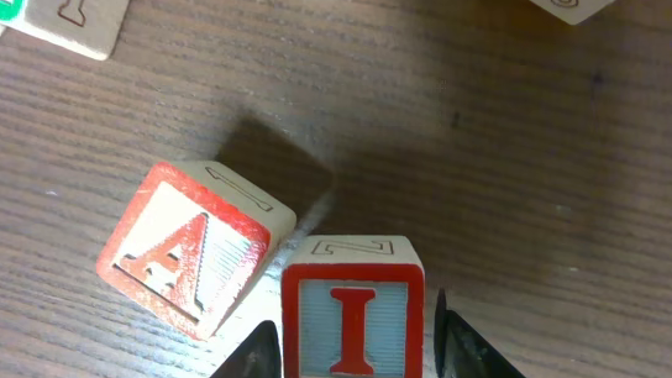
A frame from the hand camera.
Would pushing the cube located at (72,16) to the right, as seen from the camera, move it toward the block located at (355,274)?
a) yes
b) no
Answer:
a) yes
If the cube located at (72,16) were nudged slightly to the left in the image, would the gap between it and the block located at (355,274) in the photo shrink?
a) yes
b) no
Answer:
b) no
